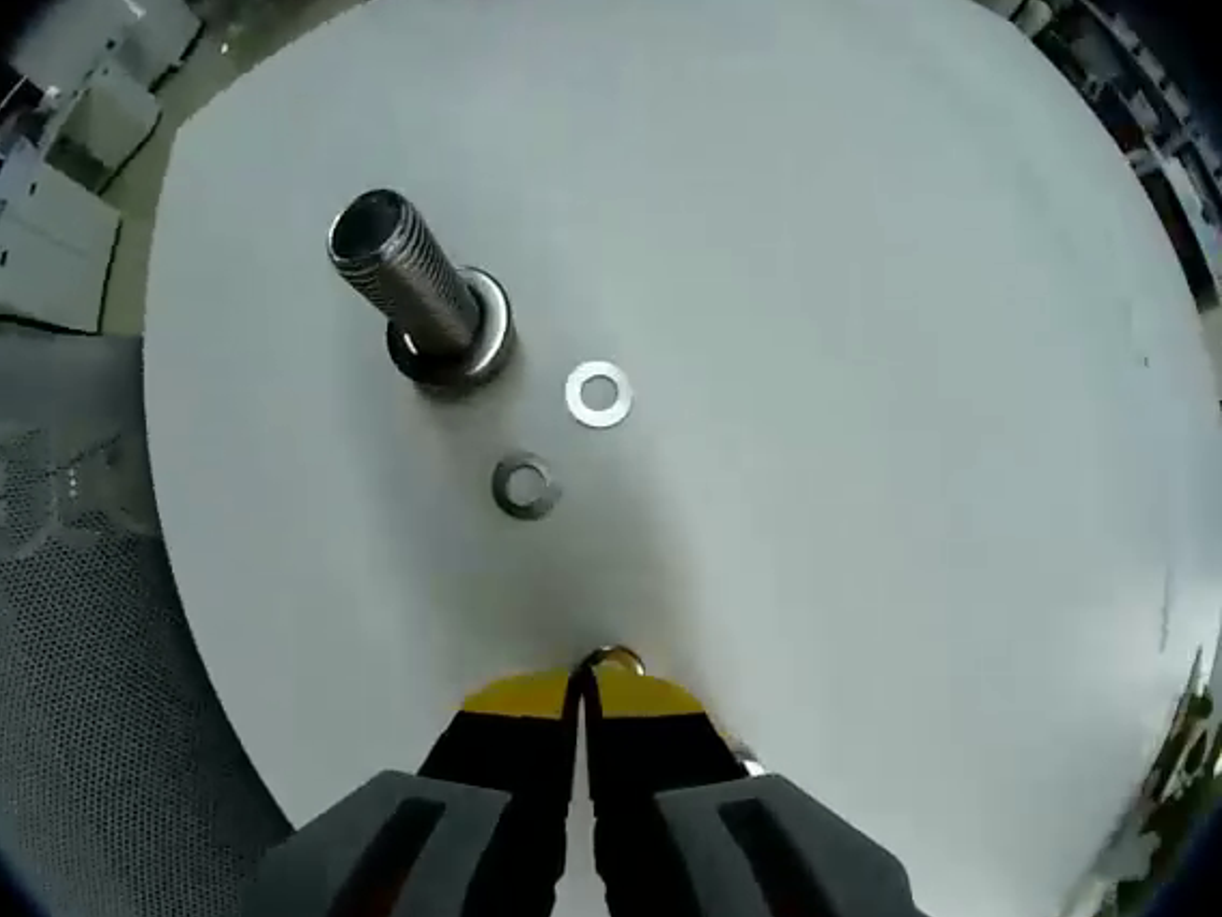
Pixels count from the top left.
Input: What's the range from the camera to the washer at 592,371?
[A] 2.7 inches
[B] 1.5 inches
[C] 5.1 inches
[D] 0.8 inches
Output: C
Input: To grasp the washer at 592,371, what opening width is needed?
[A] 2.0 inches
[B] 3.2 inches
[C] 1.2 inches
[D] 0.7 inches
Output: D
